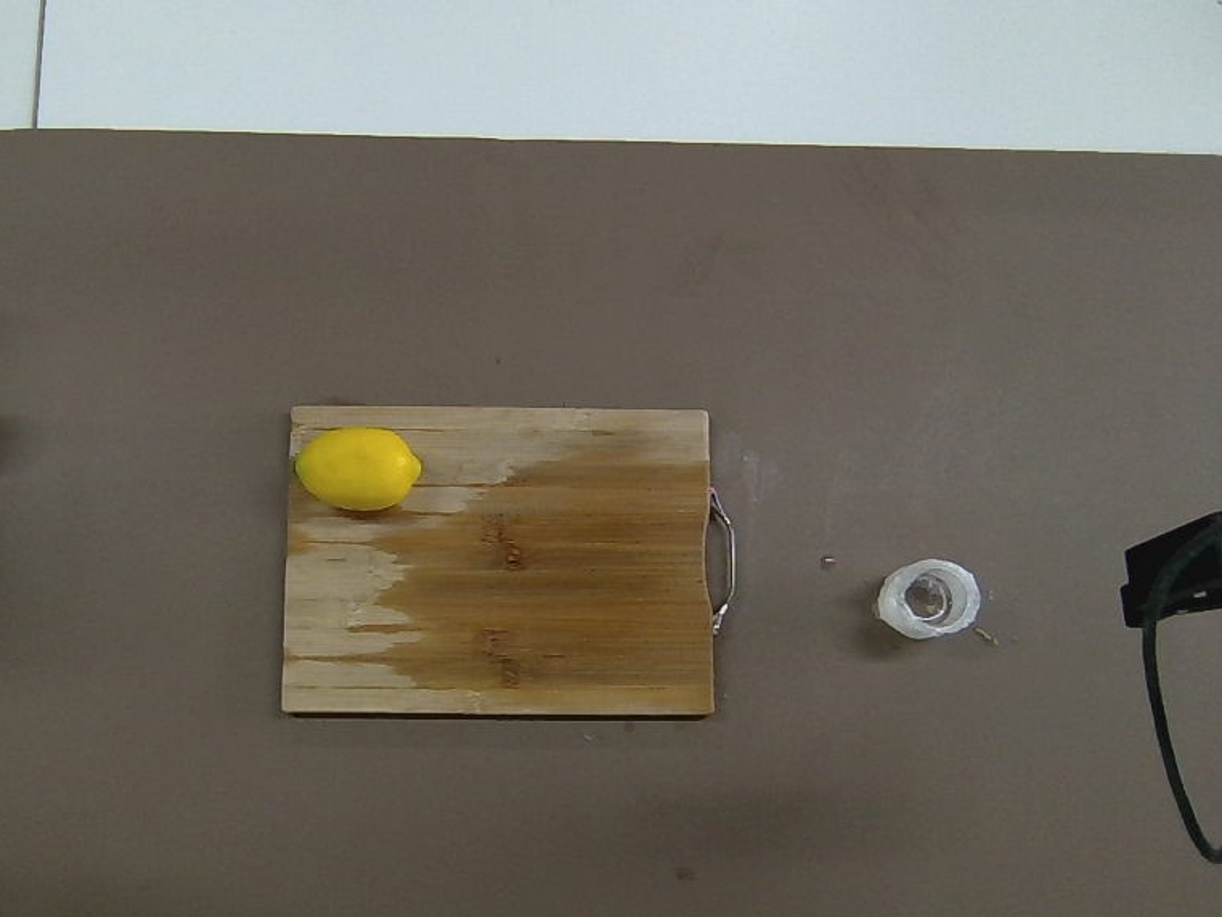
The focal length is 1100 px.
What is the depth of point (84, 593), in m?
0.874
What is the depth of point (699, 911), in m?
0.849
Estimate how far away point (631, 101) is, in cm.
94.3
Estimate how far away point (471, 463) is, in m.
0.870
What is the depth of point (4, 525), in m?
0.879
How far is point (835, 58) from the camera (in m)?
0.950
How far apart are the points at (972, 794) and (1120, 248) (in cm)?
47.7
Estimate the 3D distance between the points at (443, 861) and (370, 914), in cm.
6.9
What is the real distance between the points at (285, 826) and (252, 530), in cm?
23.4
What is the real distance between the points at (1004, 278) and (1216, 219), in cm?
18.9
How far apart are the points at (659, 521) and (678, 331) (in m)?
0.167
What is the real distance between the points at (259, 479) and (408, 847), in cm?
31.6
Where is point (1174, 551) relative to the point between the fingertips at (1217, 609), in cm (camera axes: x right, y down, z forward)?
-6.7, -2.8, -7.4
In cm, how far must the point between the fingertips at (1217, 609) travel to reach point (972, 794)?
34.5
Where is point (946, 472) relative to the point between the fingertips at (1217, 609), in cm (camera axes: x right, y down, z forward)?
0.5, -9.7, 34.3
